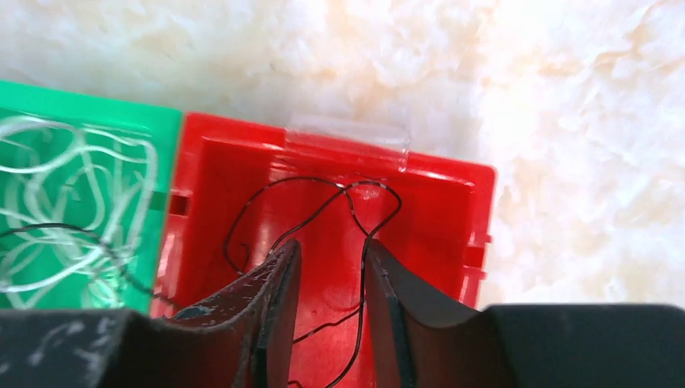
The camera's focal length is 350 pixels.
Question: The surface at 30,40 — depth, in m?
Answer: 0.204 m

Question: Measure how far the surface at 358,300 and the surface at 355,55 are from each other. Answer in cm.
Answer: 14.6 cm

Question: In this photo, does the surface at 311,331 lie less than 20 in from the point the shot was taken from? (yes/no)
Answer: yes

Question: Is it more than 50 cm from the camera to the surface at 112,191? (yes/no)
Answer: no

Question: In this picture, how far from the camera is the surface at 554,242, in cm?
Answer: 21.1 cm

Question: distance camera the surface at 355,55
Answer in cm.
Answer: 20.9 cm

